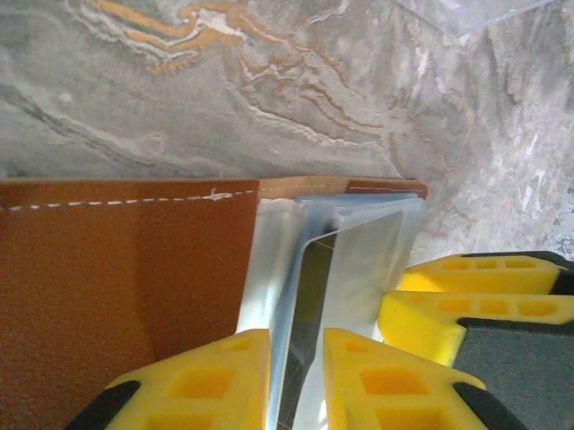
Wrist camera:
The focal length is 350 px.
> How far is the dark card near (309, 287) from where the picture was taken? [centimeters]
9.3 cm from the camera.
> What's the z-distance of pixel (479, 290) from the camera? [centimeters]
Looks like 14.1 cm.
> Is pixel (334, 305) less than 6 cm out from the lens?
No.
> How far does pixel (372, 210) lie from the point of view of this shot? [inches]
Roughly 4.0 in from the viewpoint.
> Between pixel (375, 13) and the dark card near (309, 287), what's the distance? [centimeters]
About 8.0 cm.
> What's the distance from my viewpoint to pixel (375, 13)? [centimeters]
Somewhere near 10.0 cm.
